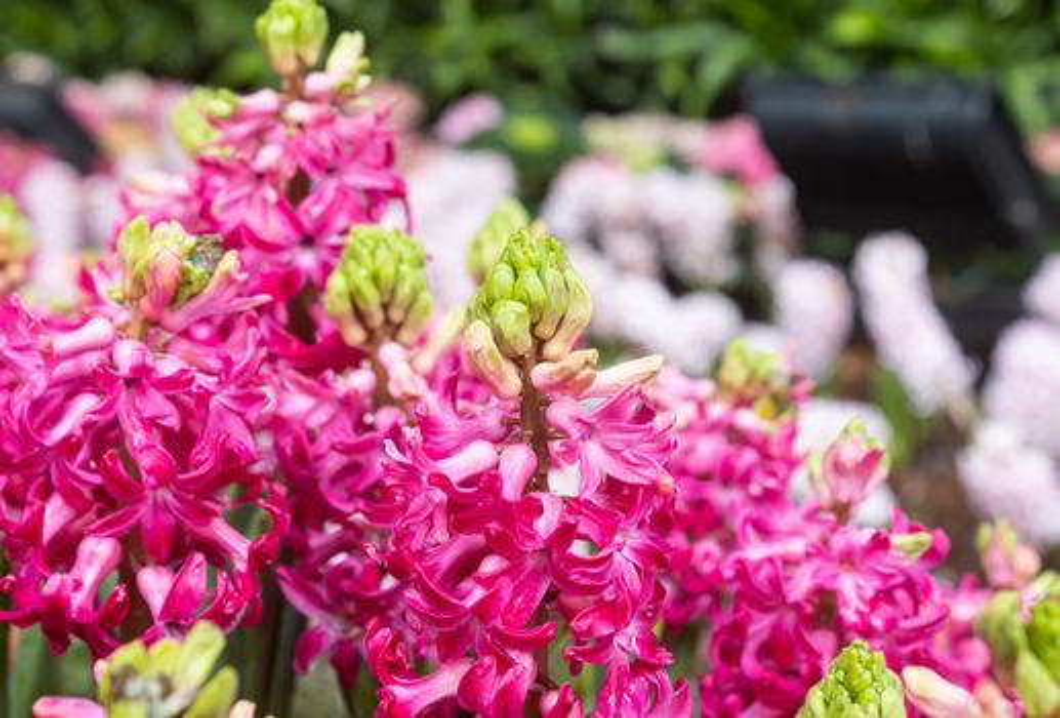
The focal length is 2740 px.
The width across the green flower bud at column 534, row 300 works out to 0.1 feet.
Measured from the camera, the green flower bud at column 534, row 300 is 2.4 feet away.
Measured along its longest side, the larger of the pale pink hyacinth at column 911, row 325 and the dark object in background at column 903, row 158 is the dark object in background.
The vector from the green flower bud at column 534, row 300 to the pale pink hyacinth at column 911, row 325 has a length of 3.8 feet.
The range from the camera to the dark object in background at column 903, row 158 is 8.4 feet.
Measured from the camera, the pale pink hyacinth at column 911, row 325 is 6.2 feet away.
